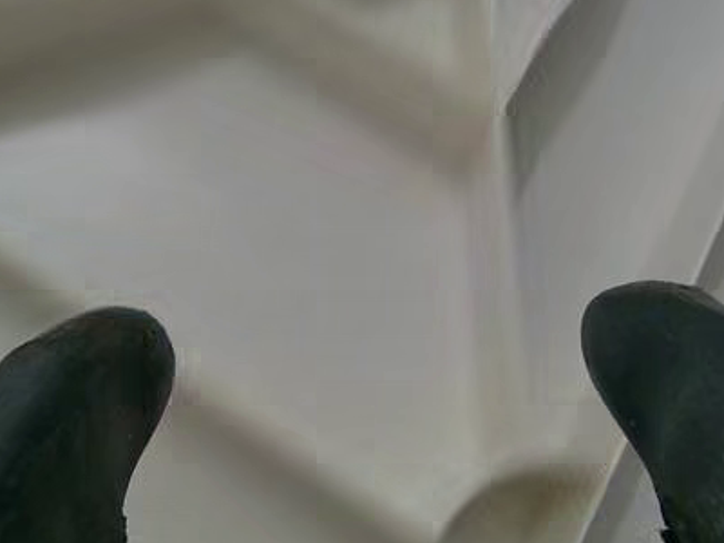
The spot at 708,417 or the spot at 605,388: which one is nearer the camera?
The spot at 708,417.
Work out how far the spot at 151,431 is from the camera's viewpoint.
About 91 mm from the camera.
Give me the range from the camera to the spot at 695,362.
The depth is 80 mm.
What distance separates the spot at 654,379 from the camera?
It's 87 mm away.
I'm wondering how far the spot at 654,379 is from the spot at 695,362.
roughly 8 mm
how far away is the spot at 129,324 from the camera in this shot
The spot at 129,324 sits about 87 mm away.
